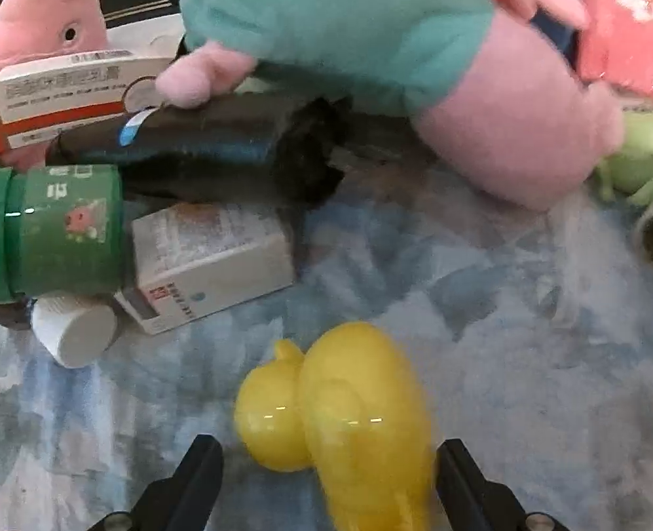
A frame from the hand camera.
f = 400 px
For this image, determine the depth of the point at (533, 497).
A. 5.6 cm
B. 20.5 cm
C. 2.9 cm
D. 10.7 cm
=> D
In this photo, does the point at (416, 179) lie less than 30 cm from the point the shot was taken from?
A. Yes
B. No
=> A
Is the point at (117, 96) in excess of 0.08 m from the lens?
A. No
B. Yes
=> B
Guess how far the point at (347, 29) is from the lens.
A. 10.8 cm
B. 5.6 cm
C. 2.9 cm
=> A
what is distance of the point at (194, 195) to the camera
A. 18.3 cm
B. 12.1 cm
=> B
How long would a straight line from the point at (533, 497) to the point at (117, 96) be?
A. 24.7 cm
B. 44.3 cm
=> A
